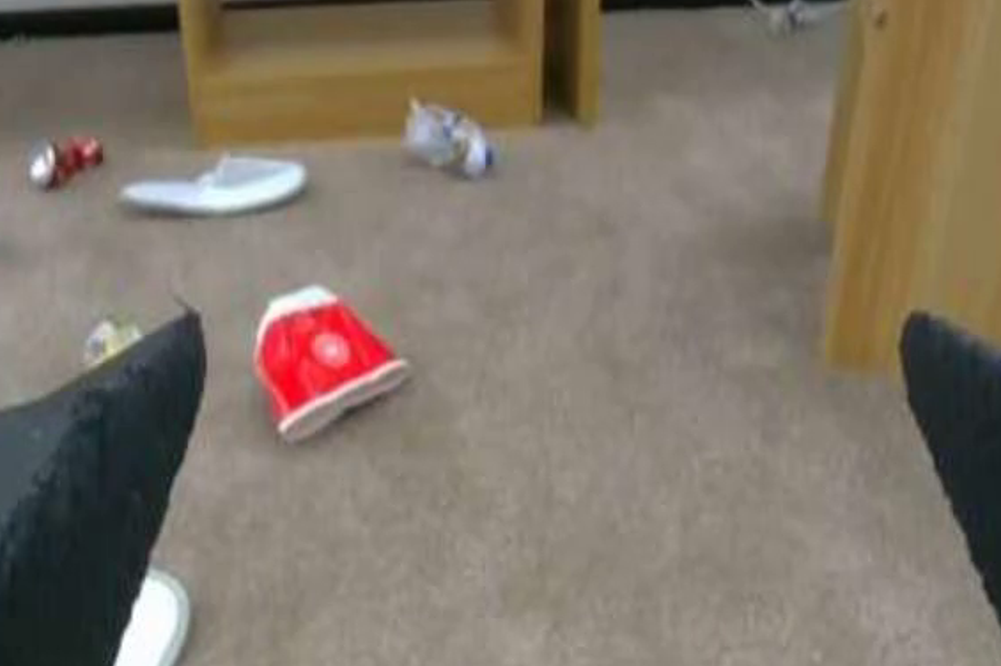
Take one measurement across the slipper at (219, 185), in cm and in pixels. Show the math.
Real size ≈ 26.0 cm
Opposite edges: (120, 195), (305, 177)
Size in pixels = sqrt((305 - 120)^2 + (195 - 177)^2) = 186 px
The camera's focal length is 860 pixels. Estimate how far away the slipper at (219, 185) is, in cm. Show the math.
Distance = focal length * real size / size in pixels = 860 * 26.0 / 186 = 120.2 cm
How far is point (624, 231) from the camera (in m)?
1.198
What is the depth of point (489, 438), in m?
0.858
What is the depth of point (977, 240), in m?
0.861
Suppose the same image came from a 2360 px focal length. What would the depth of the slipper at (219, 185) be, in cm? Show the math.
Distance = focal length * real size / size in pixels = 2360 * 26.0 / 186 = 329.9 cm
